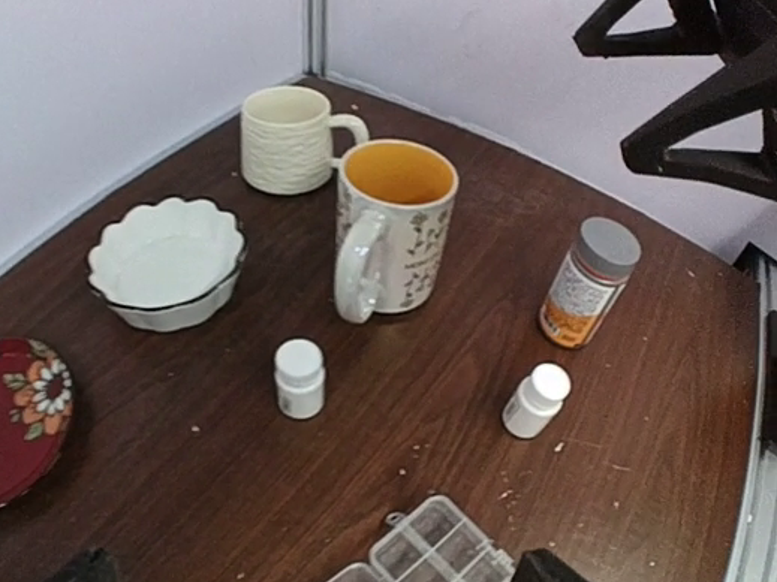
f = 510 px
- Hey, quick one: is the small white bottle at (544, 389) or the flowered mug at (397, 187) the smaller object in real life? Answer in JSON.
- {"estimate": "small white bottle"}
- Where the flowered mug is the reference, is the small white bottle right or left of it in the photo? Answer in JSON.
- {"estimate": "right"}
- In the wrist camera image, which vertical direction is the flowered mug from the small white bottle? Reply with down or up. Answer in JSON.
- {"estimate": "up"}
